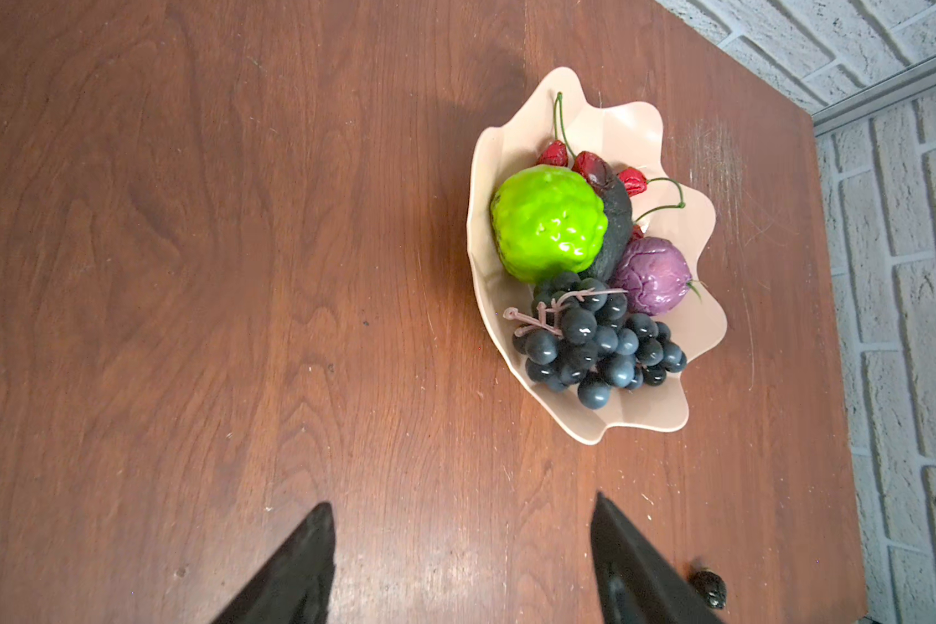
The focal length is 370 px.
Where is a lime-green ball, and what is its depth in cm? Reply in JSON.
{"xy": [549, 221], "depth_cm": 24.5}
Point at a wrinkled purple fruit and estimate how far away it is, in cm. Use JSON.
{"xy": [653, 274], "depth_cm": 29.3}
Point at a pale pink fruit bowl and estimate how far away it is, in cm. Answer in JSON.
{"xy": [620, 133], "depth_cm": 33.1}
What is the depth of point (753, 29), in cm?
51.9
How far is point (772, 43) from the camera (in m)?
0.538
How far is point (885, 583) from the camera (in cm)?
53.6
